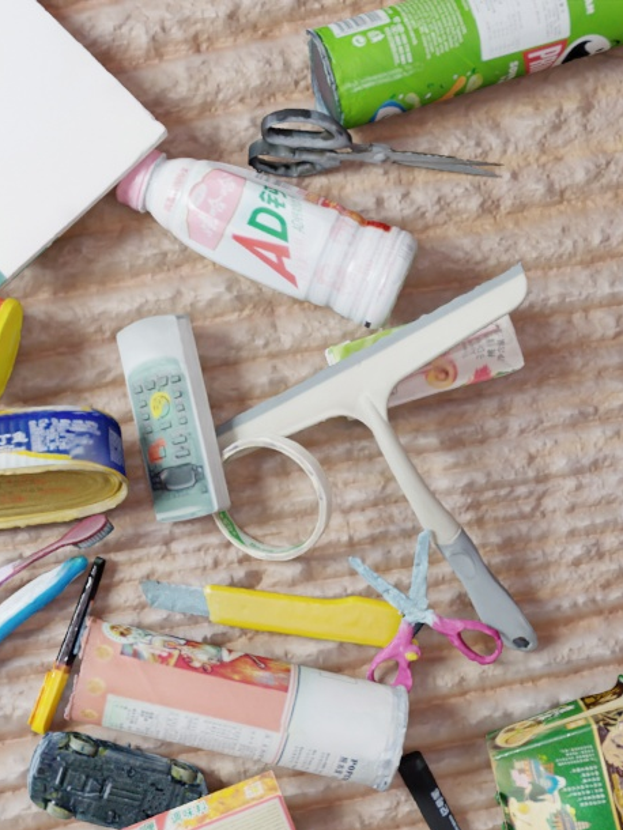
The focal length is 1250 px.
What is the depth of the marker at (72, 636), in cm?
83.4
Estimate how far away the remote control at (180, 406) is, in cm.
82.3
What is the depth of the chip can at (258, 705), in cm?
81.7
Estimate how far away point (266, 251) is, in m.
0.785
